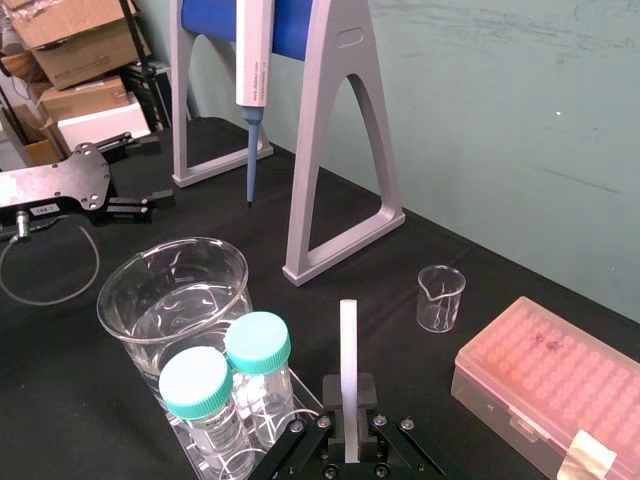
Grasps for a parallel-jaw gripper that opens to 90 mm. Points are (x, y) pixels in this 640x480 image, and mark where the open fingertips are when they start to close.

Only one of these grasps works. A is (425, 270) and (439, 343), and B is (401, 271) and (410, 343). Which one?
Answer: A

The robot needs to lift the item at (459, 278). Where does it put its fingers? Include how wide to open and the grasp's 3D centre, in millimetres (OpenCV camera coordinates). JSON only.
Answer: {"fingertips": [[404, 297], [471, 310]], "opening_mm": 60, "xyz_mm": [103, 52, 356]}

